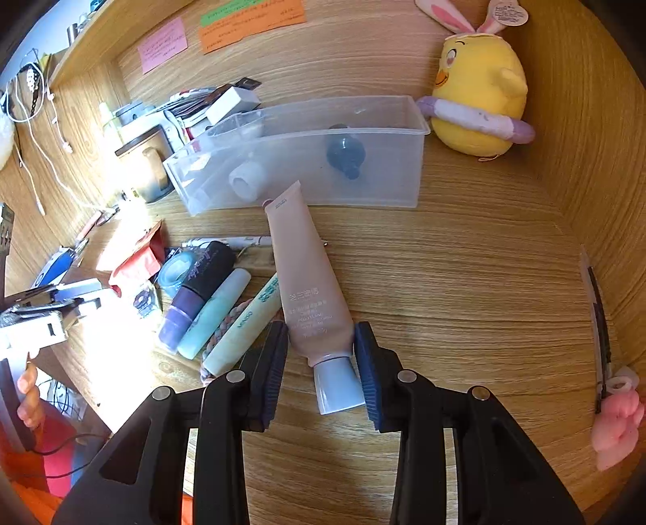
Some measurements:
Using the camera axes x forward, y right, z up, what are the x, y, z coordinates of the yellow bunny-eared plush chick in m?
Answer:
(0.162, 0.179, 0.188)
Write the position of the pink tube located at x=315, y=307 relative to the camera as x, y, z, in m, using the axes x forward, y right, z up.
Answer:
(0.123, -0.002, -0.019)
